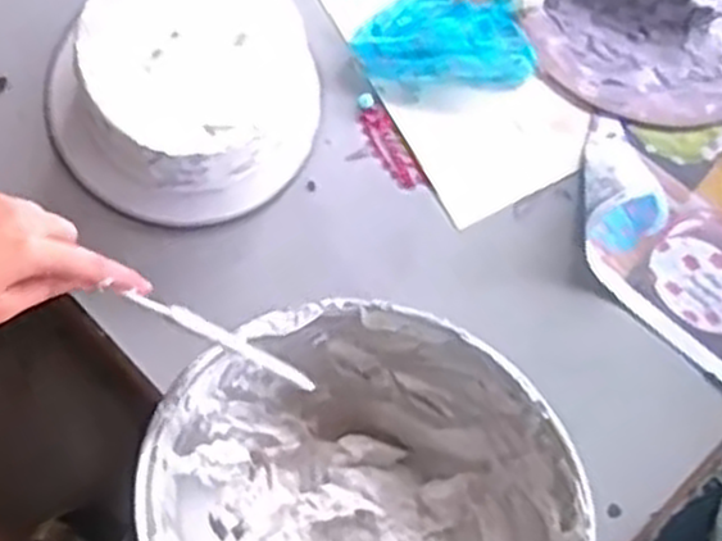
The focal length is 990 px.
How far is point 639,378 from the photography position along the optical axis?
70.0cm

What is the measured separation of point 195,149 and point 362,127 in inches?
5.85

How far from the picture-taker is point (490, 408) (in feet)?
2.04

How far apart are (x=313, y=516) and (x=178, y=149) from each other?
9.38 inches

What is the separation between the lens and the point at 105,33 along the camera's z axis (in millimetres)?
608

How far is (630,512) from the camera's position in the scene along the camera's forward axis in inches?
27.08

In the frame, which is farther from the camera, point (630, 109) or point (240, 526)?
point (630, 109)

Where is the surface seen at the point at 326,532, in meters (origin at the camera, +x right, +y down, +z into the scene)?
(-0.023, 0.159, 0.620)

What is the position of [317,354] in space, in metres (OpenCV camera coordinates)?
(-0.030, 0.053, 0.641)

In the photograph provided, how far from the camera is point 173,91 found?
0.61 m

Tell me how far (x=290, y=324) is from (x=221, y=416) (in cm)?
7.3

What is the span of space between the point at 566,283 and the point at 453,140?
0.12 meters

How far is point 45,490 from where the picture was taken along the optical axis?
134.7 centimetres

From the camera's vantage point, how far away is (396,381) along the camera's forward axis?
2.126 ft

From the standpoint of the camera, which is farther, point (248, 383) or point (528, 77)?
point (528, 77)

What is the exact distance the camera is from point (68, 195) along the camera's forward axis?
0.67m

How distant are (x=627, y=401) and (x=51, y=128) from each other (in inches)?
16.79

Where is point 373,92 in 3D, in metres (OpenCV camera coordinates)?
(0.007, -0.127, 0.718)

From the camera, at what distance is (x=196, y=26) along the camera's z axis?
0.62 meters

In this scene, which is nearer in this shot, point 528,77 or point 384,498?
point 384,498

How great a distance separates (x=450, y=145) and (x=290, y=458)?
24.8 cm
